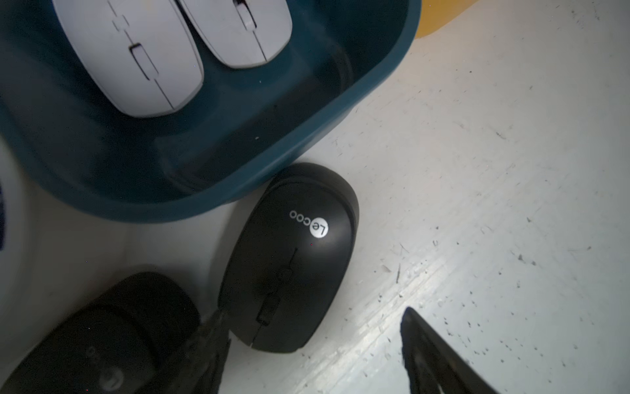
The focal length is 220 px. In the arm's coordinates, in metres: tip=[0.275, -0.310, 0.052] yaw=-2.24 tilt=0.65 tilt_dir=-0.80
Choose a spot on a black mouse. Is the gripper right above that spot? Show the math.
Black mouse: at (290, 259)
Going straight down, the gripper lands at: (310, 305)
Offset right in the picture: about -0.010 m
Offset up in the picture: about 0.021 m
Picture right, in the arm's axes = (cos(yaw), sin(yaw)) = (cos(-2.24), sin(-2.24)) = (-0.620, -0.784)
Picture up, in the arm's axes = (-sin(yaw), cos(yaw)) = (0.784, -0.620)
Move = offset right * picture right + offset up * picture up = -0.010 * (-0.620, -0.784) + 0.021 * (0.784, -0.620) = (0.023, -0.005) m
Target = tip + move = (0.275, -0.310) + (0.023, -0.005) = (0.298, -0.315) m
Distance to move = sqrt(0.023^2 + (-0.005)^2) = 0.024 m
Lined up (within 0.02 m)? 0.024 >= 0.02, so no
